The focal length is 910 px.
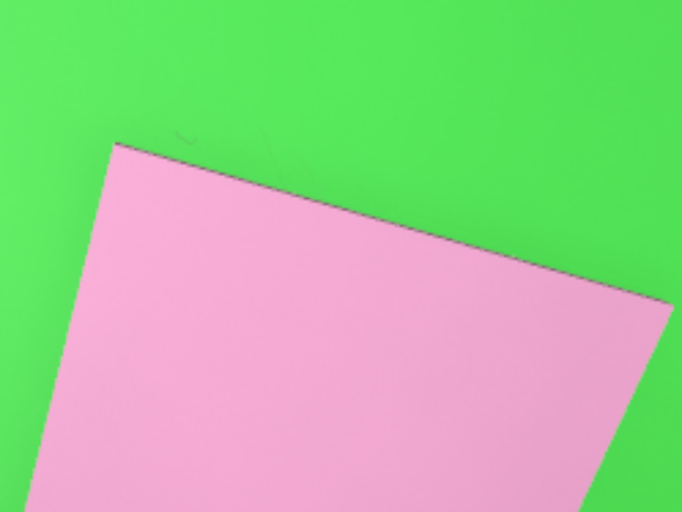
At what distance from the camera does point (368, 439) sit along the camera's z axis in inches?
5.63

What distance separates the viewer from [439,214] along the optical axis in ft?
0.457

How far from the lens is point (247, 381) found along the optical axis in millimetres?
138

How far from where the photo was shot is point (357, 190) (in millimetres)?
137

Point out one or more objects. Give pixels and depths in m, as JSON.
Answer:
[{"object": "tile", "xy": [310, 450], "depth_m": 0.142}]

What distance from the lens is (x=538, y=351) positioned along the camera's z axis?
144 mm

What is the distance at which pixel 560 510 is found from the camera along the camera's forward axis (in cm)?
15.1
